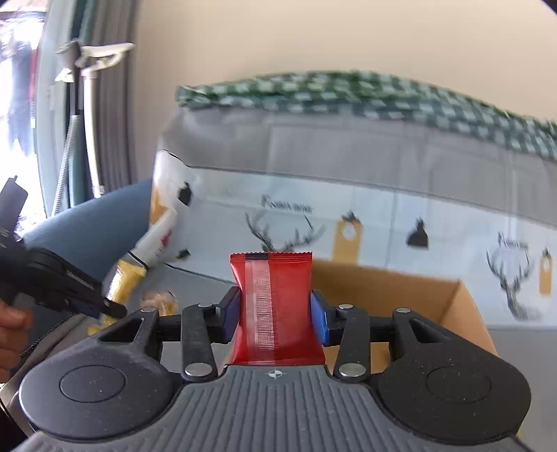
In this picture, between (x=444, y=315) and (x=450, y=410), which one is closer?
(x=450, y=410)

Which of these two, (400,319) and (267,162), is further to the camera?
(267,162)

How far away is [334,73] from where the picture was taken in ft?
2.118

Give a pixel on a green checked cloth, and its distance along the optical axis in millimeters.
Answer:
(348, 94), 531 millimeters

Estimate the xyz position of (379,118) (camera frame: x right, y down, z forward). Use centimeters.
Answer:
(24.5, -27.0, 53.3)

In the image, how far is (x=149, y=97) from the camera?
0.870 m

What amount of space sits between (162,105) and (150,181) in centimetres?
43.6

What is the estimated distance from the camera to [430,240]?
1.717ft

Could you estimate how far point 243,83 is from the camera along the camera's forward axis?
1.877ft

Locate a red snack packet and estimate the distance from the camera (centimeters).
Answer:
(275, 306), 12.6 centimeters

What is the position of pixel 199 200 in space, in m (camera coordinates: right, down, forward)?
(-0.202, -0.088, 0.673)

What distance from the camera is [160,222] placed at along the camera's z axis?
485 millimetres

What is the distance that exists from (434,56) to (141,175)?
1210 millimetres

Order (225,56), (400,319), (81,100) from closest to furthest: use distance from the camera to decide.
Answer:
1. (400,319)
2. (81,100)
3. (225,56)

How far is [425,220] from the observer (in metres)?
0.526

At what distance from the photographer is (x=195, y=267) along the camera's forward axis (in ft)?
1.854

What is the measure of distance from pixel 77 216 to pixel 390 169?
0.674 metres

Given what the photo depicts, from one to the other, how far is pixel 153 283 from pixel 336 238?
41.8 centimetres

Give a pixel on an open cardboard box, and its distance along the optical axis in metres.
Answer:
(393,278), 0.352 metres

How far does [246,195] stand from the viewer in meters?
0.647
